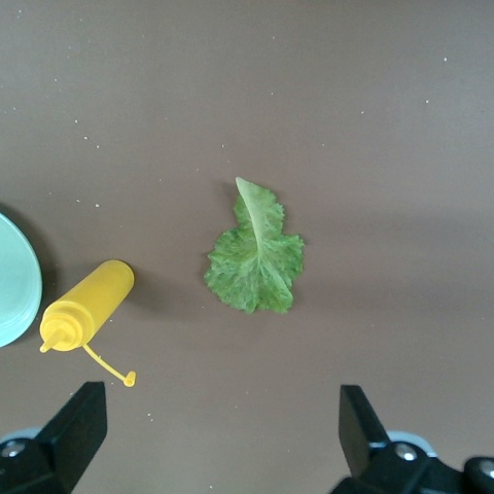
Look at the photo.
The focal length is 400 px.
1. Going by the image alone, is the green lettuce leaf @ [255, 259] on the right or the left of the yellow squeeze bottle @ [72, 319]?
Right
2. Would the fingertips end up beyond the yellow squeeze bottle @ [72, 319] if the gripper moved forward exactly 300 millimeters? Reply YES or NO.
YES
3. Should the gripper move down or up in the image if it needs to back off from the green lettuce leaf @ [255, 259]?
Down
